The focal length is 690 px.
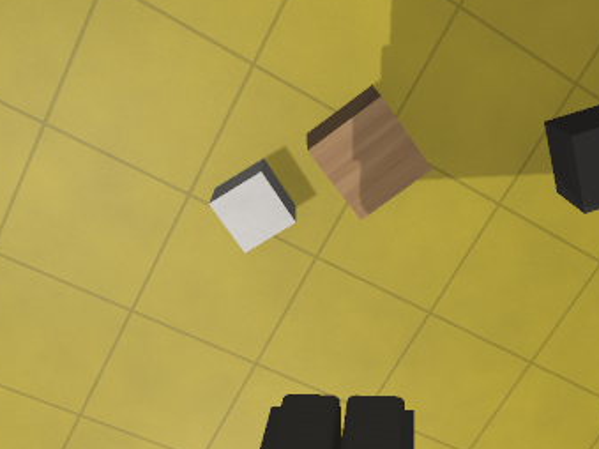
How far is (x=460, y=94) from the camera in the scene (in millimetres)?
248

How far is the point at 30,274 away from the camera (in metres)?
0.269

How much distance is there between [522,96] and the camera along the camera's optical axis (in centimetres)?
24.8

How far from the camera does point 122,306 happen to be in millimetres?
273

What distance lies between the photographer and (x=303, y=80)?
0.247m

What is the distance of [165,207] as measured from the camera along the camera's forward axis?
0.261 m

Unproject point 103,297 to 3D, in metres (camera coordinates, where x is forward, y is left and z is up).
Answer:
(0.272, 0.073, -0.028)

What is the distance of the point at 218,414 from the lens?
0.288 meters

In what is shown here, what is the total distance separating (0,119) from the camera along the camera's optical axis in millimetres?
252

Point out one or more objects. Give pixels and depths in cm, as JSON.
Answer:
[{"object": "block", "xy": [253, 205], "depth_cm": 23.9}, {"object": "cube", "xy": [366, 152], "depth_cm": 22.5}]
